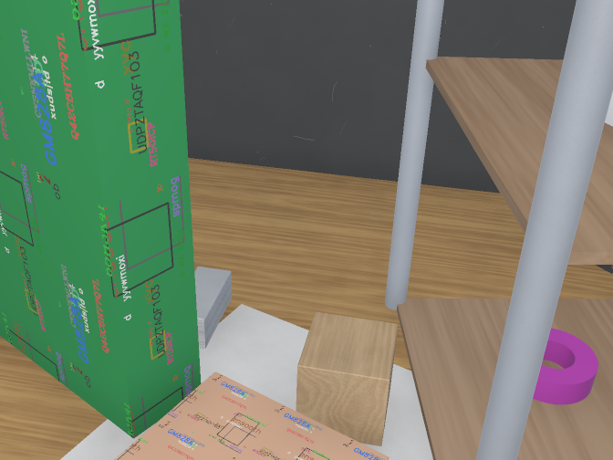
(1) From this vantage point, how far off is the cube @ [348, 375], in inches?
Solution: Approximately 17.2 in.
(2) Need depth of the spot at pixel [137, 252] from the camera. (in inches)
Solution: Depth: 15.9 in.
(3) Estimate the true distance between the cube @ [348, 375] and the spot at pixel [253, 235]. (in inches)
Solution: Close to 11.1 in.
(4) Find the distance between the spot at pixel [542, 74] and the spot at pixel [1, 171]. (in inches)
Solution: Just about 13.8 in.
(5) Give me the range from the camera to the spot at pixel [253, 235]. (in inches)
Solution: About 27.3 in.
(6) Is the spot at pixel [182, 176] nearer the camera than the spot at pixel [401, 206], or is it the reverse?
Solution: Looks like the spot at pixel [182, 176].
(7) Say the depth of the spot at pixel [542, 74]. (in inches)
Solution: The camera is 18.3 in from the spot at pixel [542, 74].
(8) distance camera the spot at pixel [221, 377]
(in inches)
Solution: It's roughly 19.0 in from the lens.
